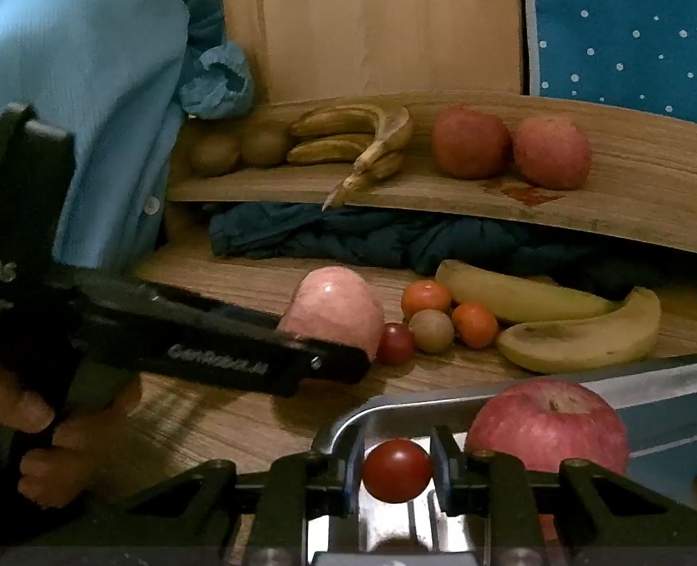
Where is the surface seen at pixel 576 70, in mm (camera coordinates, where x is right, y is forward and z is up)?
(198, 314, 202)

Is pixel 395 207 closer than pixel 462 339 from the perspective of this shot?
No

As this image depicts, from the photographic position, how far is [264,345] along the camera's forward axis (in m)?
0.148

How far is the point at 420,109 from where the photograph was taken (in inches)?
14.58

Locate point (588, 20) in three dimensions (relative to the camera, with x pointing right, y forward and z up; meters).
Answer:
(0.199, 0.279, 0.242)

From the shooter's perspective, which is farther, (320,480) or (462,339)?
(462,339)

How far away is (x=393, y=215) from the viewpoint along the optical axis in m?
0.344

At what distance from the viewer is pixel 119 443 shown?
220mm

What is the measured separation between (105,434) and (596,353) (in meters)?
0.248

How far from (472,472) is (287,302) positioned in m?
0.254

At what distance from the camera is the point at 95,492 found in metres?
0.188

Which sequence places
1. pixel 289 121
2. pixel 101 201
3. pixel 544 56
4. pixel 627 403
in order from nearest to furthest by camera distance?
pixel 627 403 < pixel 544 56 < pixel 101 201 < pixel 289 121

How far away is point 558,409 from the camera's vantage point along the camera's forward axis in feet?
0.441

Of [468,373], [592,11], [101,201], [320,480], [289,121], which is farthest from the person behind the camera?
[289,121]

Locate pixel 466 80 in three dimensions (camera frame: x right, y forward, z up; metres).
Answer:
(0.106, 0.362, 0.196)

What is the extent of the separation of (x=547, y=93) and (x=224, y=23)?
0.389 meters

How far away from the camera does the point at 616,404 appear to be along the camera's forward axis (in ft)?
0.622

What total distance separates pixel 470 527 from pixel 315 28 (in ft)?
1.566

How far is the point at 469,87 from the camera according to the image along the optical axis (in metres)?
0.364

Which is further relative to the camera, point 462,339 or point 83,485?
point 462,339

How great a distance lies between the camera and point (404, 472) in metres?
0.119

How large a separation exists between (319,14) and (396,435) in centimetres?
43.0

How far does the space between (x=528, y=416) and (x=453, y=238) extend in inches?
7.80
